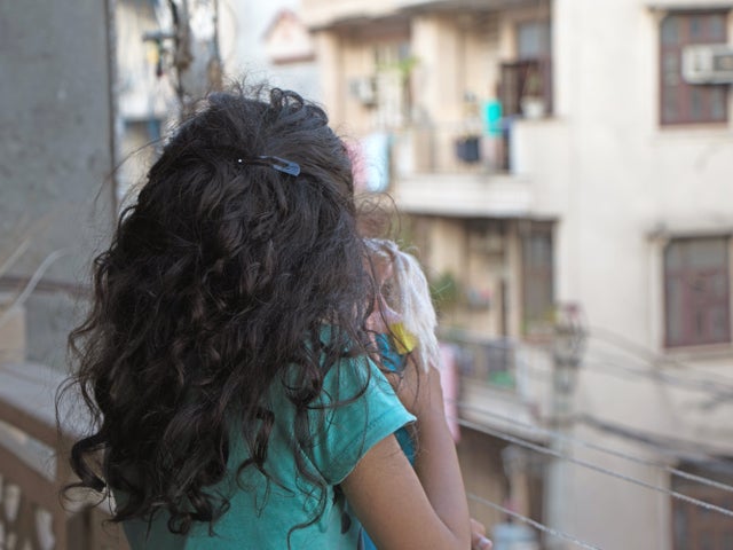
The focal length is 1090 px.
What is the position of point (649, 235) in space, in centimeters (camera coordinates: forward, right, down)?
(1214, 314, -44)

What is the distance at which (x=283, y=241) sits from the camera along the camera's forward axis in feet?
4.10

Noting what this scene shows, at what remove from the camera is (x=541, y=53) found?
12.8m

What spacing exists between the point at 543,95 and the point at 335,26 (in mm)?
3548

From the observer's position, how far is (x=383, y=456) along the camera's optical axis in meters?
1.19

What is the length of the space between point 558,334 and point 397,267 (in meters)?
10.6

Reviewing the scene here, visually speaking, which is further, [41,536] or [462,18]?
[462,18]

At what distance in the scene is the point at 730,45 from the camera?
12144 mm

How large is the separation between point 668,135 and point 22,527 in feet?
34.8

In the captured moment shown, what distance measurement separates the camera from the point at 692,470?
1258cm

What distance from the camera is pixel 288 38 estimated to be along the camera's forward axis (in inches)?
652

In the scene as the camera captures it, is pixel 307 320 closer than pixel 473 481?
Yes

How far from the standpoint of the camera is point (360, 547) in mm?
1314

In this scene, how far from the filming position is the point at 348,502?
1.26 meters

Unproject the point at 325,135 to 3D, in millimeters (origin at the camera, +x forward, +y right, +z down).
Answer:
(1346, -50, -171)

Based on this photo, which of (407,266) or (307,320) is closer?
(307,320)

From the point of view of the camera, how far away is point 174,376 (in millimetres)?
1237

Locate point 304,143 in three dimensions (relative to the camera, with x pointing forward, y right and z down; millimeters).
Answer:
(1313, -75, -158)

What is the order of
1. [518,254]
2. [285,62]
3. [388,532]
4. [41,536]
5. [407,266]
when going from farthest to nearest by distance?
[285,62], [518,254], [41,536], [407,266], [388,532]

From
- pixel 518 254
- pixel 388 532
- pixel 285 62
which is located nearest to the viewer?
pixel 388 532

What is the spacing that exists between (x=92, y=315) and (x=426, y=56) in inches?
497

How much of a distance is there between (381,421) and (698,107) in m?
11.9

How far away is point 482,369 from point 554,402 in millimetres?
1016
